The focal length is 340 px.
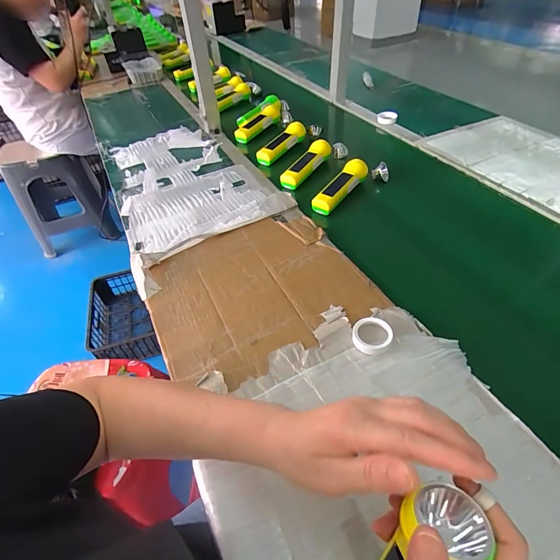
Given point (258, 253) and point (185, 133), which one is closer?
point (258, 253)

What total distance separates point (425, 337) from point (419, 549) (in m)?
0.31

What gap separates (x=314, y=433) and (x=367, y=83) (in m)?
1.06

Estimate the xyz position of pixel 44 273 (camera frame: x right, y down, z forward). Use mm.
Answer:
(-1048, -28, 1529)

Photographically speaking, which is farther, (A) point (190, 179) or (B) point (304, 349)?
(A) point (190, 179)

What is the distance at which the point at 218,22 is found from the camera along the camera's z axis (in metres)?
1.28

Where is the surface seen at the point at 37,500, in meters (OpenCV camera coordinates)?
(-0.150, 0.137, 0.213)

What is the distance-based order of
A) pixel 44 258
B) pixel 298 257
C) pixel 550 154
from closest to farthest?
pixel 298 257, pixel 550 154, pixel 44 258

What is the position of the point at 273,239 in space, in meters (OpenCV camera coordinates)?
(-0.012, -0.074, 0.632)

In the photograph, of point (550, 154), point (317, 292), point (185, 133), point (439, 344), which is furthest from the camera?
point (185, 133)

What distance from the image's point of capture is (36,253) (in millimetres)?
1494

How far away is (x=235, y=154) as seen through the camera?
2.901ft

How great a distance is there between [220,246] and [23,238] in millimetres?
1312

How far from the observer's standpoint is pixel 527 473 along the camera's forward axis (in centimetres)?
35.0

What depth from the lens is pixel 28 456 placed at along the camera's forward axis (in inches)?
9.05

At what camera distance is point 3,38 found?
725 millimetres

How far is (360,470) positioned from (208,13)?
1534 millimetres

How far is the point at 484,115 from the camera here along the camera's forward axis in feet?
2.82

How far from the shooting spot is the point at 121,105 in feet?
3.29

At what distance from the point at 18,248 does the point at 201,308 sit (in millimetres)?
1394

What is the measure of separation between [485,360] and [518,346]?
0.07 metres

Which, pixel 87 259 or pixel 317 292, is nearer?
pixel 317 292

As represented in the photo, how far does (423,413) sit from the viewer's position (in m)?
0.23
